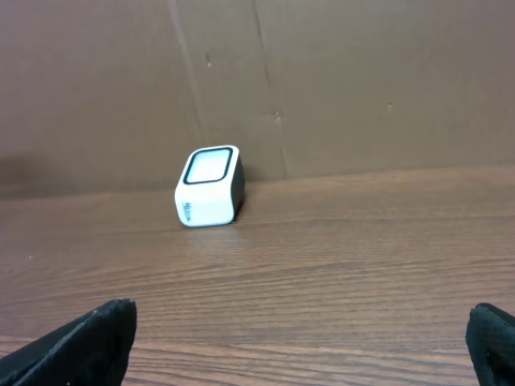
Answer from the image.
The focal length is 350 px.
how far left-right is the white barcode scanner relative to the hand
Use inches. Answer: 5.5 inches to the left
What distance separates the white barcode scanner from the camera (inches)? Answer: 20.0 inches
